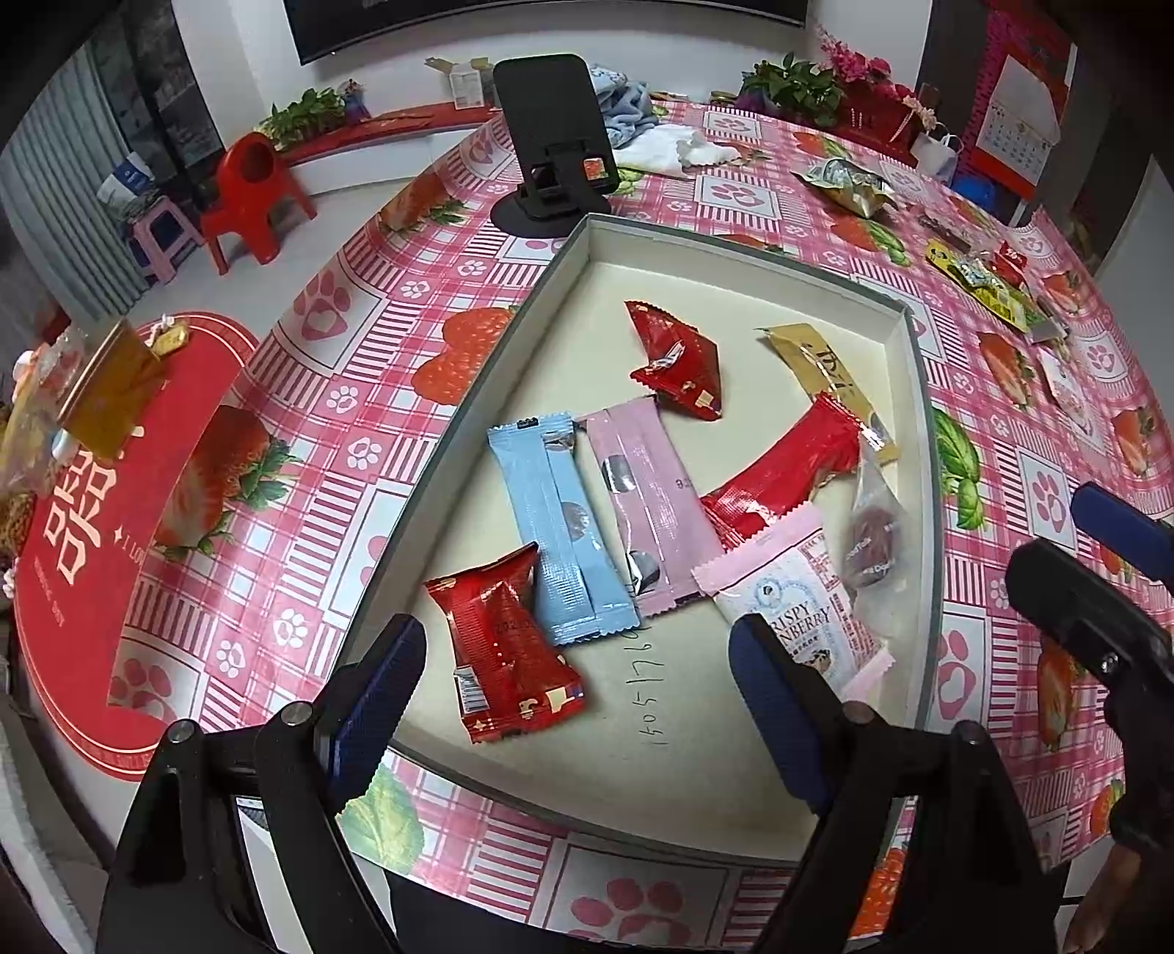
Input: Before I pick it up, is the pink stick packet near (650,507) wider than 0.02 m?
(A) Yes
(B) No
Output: (A) Yes
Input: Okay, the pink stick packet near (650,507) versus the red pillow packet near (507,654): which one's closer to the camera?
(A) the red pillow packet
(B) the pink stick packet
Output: (A) the red pillow packet
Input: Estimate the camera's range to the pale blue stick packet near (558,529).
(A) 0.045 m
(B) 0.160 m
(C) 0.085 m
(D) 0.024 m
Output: (B) 0.160 m
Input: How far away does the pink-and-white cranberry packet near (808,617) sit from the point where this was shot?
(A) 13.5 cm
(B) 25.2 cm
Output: (A) 13.5 cm
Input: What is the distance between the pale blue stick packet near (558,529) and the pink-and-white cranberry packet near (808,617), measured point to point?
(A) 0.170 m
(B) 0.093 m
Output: (B) 0.093 m
